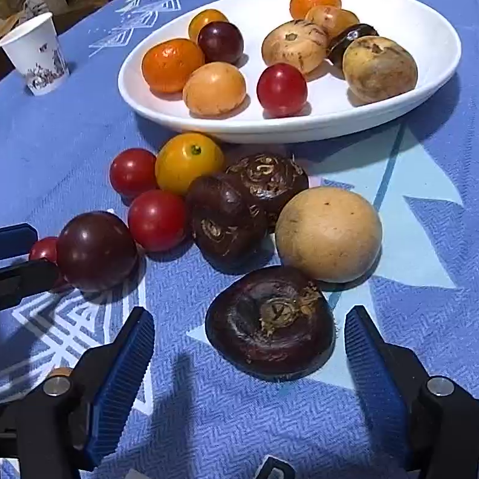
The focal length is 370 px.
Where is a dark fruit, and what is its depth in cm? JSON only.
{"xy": [270, 323], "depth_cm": 12.8}
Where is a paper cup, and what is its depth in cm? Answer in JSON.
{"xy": [31, 47], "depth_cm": 32.8}
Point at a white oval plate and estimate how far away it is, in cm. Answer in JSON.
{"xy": [398, 17], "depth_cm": 27.0}
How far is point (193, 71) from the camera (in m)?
0.247
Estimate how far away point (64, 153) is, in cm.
26.9
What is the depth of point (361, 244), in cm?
13.9
